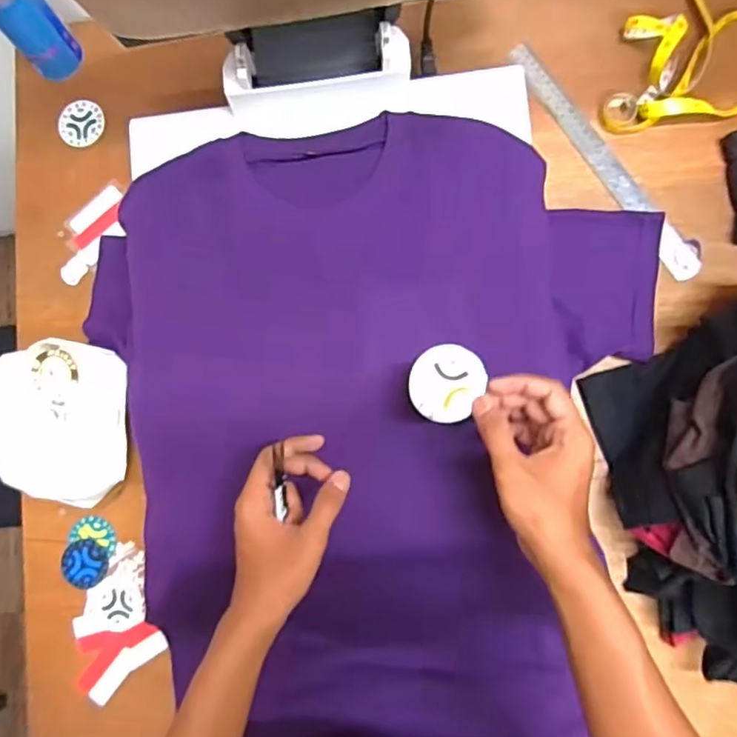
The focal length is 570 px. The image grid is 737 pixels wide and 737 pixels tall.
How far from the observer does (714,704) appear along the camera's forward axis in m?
0.633

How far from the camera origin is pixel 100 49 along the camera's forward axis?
719mm

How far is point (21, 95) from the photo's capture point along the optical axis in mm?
697

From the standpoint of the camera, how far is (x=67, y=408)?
0.658 metres

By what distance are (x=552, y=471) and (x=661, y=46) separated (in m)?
0.509

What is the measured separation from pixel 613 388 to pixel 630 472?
3.68 inches

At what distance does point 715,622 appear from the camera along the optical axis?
0.564m

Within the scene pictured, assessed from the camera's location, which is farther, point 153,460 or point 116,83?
point 116,83

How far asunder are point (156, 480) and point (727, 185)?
69.5 cm

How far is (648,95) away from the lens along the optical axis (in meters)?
0.683

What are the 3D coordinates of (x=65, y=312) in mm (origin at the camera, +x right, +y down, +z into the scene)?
(-380, -69, 677)

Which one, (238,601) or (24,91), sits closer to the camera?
(238,601)

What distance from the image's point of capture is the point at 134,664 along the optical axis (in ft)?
2.056

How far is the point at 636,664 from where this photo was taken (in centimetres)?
38.8

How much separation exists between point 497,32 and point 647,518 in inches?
22.26

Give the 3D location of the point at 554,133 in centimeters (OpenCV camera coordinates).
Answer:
(20.7, -26.6, 68.6)

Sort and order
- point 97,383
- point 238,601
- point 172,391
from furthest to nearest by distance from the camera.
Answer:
point 97,383 > point 172,391 > point 238,601

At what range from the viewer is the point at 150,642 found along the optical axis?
0.632 m

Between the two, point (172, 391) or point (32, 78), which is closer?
point (172, 391)

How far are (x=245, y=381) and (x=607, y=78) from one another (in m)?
0.538

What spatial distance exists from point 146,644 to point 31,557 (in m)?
0.173

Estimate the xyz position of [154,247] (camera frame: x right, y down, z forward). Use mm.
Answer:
(-222, -125, 570)

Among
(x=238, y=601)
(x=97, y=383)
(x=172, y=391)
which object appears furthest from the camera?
(x=97, y=383)
